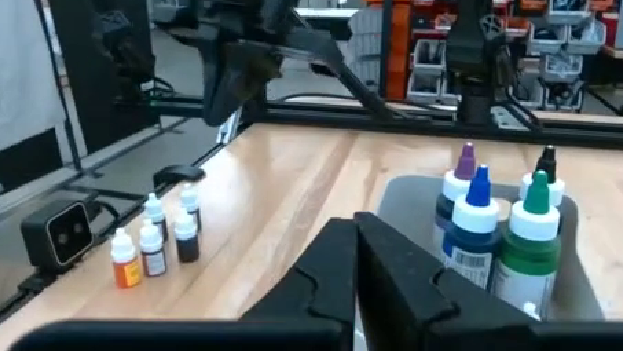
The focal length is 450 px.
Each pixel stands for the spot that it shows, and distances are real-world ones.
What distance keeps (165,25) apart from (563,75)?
2.051 metres

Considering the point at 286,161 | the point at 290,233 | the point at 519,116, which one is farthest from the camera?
the point at 519,116

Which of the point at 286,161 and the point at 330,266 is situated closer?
the point at 330,266

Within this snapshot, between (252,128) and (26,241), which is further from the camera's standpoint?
(252,128)

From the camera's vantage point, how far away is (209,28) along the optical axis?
14.57 inches

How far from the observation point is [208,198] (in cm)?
50.7

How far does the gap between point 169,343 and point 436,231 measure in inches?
13.42

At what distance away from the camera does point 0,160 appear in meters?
2.104

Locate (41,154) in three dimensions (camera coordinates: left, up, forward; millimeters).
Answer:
(1437, 112, 2358)

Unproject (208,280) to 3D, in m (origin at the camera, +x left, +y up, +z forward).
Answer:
(0.085, -0.086, 0.374)

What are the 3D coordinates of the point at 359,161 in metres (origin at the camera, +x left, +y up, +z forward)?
(-0.065, 0.019, 0.605)

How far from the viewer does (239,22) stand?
36.6cm

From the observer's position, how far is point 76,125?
8.459ft

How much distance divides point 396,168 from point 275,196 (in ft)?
0.553

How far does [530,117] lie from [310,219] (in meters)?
0.413

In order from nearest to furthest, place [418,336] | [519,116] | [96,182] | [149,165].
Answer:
[418,336] < [519,116] < [96,182] < [149,165]

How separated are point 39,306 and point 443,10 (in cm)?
228.3

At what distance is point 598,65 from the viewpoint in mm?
2238

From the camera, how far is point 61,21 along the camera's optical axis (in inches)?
93.33

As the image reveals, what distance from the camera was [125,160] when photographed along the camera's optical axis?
2.770 meters

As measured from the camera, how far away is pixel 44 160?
7.815ft

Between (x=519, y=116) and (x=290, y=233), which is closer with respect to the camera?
(x=290, y=233)

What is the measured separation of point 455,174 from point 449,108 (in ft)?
1.477
